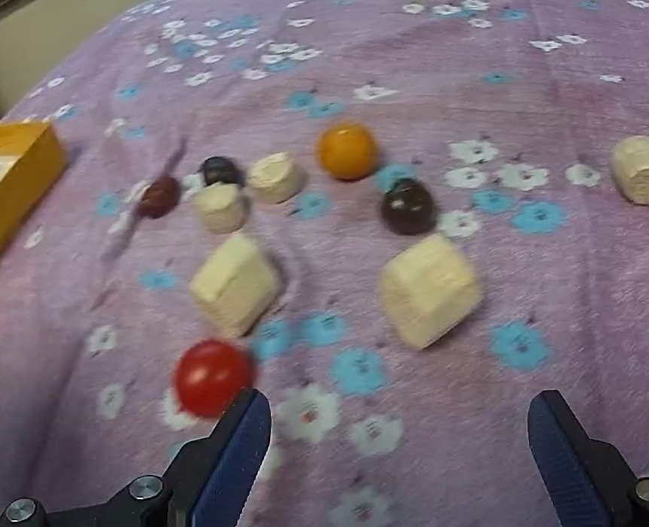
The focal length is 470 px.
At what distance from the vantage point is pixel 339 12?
435 mm

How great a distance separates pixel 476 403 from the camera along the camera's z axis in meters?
0.158

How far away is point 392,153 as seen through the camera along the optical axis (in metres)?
0.259

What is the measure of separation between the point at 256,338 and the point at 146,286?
0.256 feet

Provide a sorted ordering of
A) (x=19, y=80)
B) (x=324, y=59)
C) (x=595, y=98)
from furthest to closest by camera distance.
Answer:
(x=19, y=80), (x=324, y=59), (x=595, y=98)

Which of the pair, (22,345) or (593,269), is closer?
(593,269)

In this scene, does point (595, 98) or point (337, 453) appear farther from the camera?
point (595, 98)

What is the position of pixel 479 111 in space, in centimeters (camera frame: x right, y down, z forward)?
(9.6, -9.8, 27.2)

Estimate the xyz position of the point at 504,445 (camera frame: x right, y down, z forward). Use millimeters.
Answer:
(62, 64, 145)

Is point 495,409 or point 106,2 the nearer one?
point 495,409

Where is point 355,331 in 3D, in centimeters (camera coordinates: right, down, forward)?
(1.2, 2.8, 19.1)

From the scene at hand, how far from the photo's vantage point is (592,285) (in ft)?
0.582

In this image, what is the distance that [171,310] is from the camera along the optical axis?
21.9 cm

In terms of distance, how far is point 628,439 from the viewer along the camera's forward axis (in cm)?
13.2

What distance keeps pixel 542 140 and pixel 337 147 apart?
121 millimetres

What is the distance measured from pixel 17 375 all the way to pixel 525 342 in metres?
0.261

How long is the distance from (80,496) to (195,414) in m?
0.073

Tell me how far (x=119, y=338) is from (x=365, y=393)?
0.416 feet

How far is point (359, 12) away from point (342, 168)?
0.277 metres

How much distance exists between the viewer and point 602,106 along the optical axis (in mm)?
256

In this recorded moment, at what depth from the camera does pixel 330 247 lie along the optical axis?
223 mm

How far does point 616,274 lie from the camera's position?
0.177m

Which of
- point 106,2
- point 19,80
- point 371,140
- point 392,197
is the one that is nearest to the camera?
point 392,197
